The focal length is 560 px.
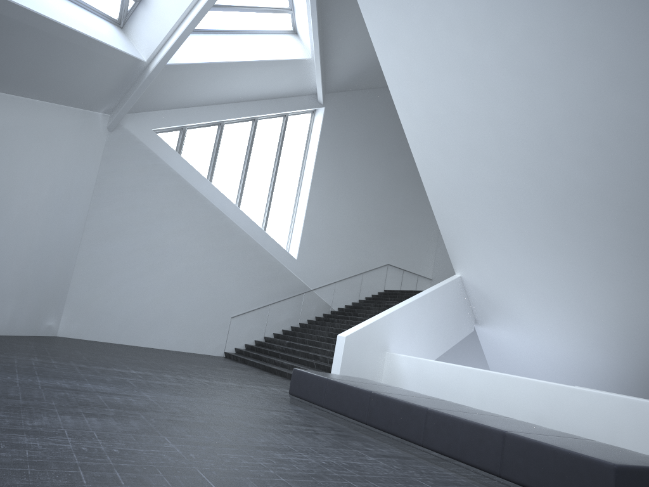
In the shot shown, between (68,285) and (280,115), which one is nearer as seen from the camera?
(68,285)

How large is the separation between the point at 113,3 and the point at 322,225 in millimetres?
10711

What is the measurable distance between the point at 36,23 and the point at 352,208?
14094mm

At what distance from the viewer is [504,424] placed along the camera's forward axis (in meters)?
6.17

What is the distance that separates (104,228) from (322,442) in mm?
10945

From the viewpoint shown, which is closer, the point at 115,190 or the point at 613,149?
the point at 613,149

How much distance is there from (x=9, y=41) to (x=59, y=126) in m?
3.26

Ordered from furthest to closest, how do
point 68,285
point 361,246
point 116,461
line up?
point 361,246
point 68,285
point 116,461

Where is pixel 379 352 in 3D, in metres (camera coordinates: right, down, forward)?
(1.31, 2.59, 13.38)

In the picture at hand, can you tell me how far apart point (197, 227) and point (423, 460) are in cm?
1235

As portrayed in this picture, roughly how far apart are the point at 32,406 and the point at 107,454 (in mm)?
1712

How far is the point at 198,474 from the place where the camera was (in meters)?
4.19

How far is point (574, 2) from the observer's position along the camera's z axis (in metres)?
8.15

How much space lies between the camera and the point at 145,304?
16039mm

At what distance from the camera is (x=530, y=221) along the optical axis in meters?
12.4

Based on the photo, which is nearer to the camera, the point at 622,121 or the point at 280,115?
the point at 622,121

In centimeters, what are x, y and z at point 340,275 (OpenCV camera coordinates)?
(63, 124, 2181)

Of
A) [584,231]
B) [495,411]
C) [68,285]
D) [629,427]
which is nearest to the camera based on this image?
[629,427]

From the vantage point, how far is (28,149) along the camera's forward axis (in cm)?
1183

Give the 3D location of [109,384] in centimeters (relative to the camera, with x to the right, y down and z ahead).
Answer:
(-299, 196, 780)

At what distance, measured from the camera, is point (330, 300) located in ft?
70.3

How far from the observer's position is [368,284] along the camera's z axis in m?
23.0

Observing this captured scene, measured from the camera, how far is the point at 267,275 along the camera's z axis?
1923cm
